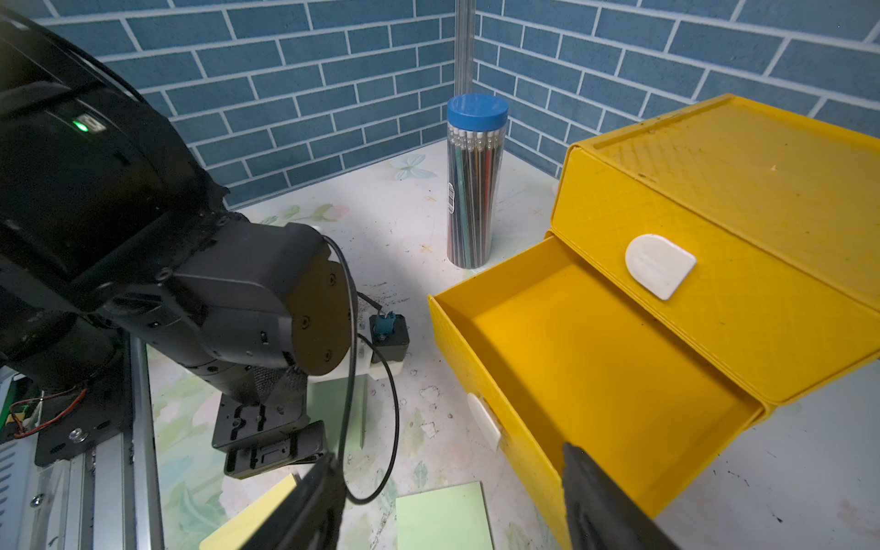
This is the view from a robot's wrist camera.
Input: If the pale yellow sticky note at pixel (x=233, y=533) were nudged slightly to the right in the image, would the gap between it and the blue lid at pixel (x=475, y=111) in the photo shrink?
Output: Yes.
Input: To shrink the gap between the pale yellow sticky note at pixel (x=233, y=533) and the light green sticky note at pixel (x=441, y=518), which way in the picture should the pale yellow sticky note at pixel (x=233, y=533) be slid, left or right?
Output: Right.
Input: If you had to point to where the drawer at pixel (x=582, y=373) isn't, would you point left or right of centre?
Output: Left.
